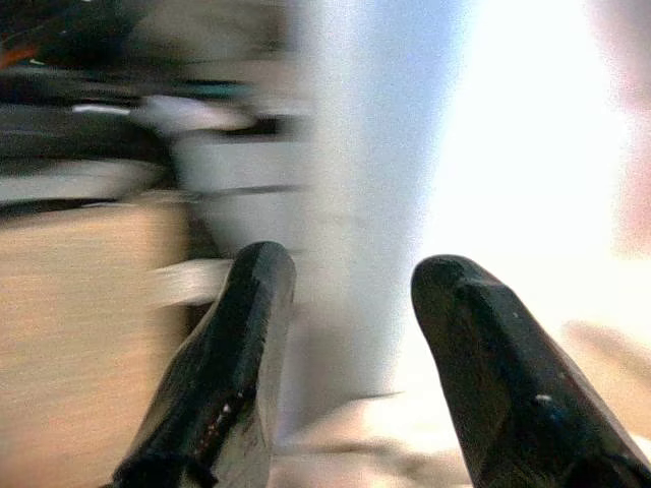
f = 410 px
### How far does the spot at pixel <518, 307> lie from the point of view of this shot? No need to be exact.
7 cm

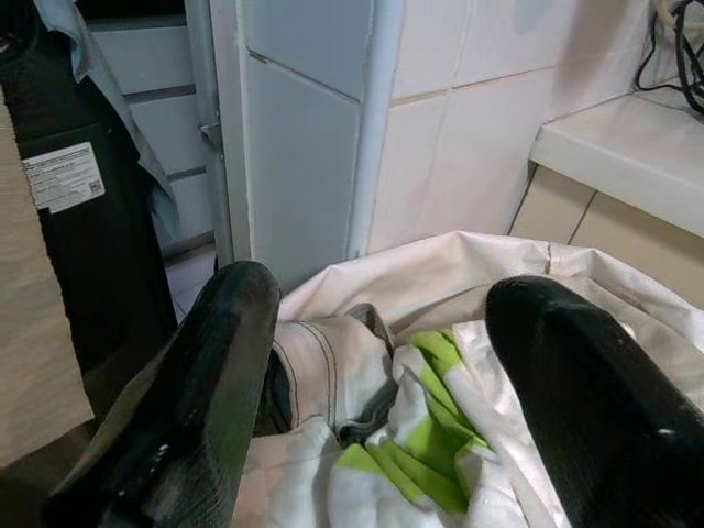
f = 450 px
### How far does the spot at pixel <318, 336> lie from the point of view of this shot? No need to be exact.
26 cm

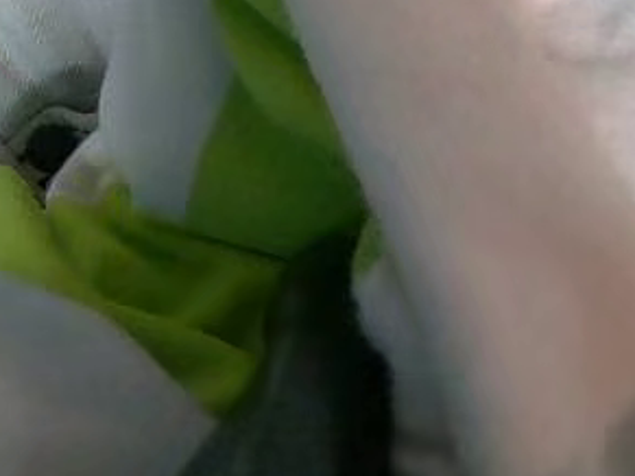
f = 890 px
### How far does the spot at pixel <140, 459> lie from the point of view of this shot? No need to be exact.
8 cm

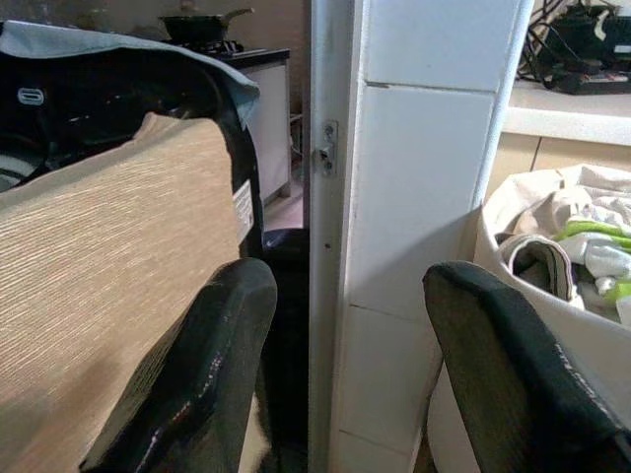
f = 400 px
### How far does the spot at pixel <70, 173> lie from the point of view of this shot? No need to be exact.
21 cm

